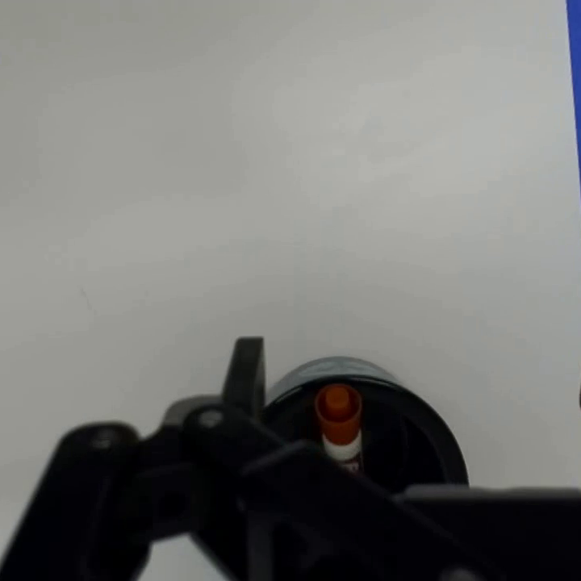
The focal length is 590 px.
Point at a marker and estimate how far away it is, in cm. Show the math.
Position in the image: (336, 402)
Endpoints: (320, 427), (360, 427)
Span in the image = 360 - 320 = 40 px
True span ≈ 1.6 cm
Depth = focal length * true span / span in the image = 590 * 1.6 / 40 = 23.6 cm
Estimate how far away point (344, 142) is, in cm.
34.1
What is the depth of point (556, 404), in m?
0.35
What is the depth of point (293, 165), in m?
0.34
